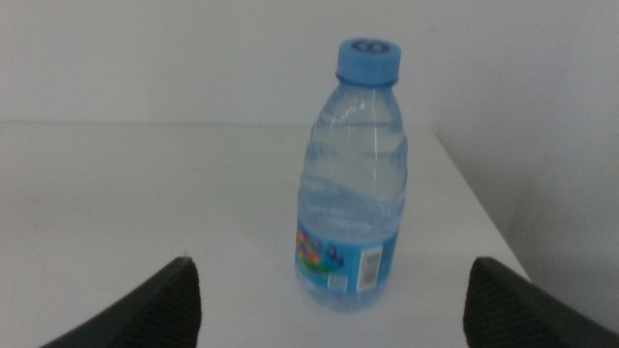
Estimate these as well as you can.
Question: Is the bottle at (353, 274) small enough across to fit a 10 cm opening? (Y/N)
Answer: Y.

